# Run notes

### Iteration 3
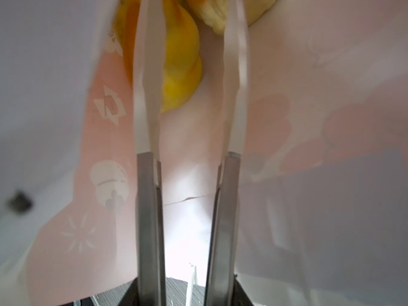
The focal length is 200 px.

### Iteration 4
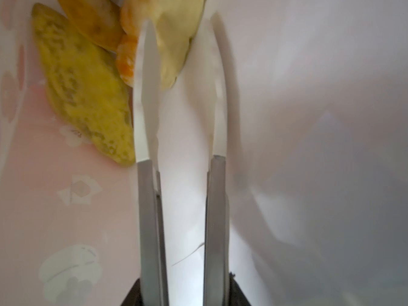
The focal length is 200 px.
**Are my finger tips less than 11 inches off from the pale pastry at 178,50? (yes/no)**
yes

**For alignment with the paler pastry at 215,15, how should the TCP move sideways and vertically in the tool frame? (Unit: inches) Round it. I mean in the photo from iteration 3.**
right: 1 inch, then up: 4 inches

